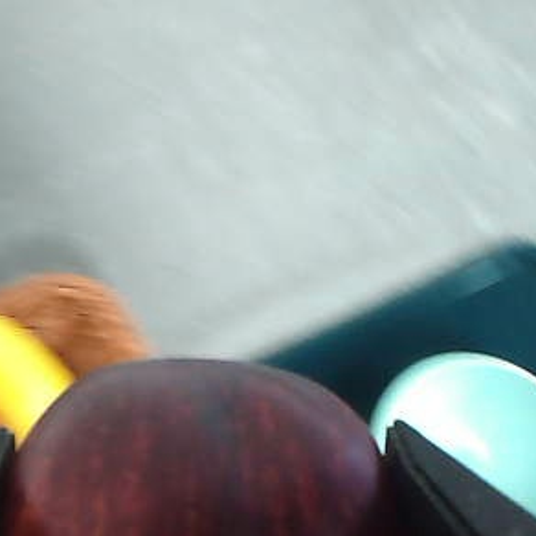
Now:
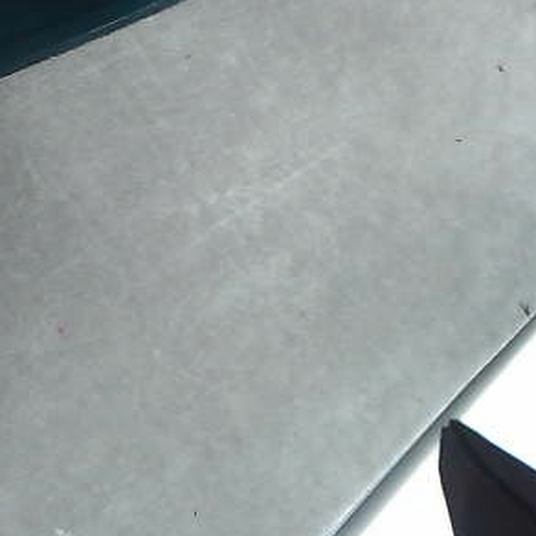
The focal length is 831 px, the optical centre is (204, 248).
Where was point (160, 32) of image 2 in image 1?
out of view
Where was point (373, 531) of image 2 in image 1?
out of view
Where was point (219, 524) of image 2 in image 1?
out of view
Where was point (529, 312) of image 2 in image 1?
out of view
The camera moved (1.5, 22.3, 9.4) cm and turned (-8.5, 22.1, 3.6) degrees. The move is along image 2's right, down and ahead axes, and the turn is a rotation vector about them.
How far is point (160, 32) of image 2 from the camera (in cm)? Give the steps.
In image 1: out of view, so can't triangulate
Depth by eye ≈ 42.8 cm
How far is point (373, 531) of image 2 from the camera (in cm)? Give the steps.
In image 1: out of view, so can't triangulate
Depth by eye ≈ 39.5 cm
